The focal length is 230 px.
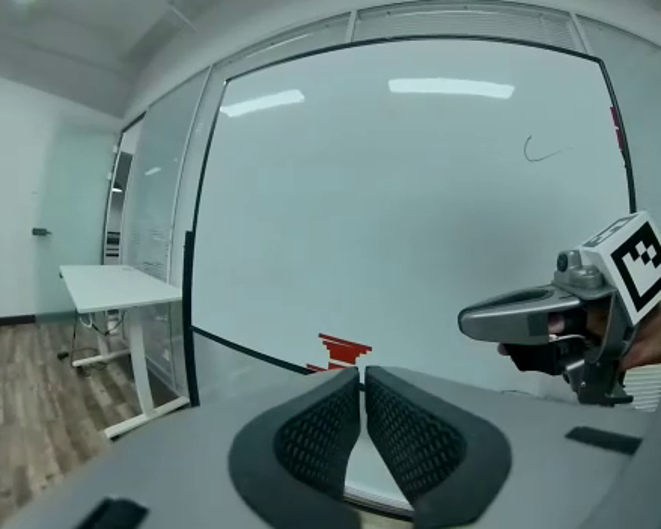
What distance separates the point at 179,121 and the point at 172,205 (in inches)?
27.16

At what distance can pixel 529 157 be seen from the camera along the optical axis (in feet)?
1.11

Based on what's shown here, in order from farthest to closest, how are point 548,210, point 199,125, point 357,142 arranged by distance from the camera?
point 199,125
point 357,142
point 548,210

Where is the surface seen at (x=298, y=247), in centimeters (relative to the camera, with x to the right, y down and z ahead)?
(-7.7, -4.0, 55.0)

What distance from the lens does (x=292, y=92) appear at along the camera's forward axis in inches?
22.27

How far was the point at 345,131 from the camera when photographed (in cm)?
50.1

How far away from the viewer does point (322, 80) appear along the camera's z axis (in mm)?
527

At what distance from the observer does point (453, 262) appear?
0.41 m

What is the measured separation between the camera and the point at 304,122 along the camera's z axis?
546 millimetres

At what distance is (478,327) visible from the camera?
6.95 inches

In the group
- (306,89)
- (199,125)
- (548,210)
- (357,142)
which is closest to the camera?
(548,210)

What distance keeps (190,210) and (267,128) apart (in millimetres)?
990

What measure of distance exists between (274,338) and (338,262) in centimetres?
26.6

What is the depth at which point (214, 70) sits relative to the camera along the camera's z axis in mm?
1294

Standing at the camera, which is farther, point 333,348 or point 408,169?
point 333,348

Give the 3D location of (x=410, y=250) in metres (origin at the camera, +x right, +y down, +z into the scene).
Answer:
(0.163, -0.028, 0.446)

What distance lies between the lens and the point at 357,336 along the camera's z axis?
1.613 feet

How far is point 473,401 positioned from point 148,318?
6.902 ft

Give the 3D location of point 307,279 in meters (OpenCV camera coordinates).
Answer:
(-0.054, 0.036, 0.541)

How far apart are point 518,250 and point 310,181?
1.595 ft

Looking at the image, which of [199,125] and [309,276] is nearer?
[309,276]

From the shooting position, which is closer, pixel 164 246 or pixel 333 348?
pixel 333 348

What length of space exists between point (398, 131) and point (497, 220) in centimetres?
29.0
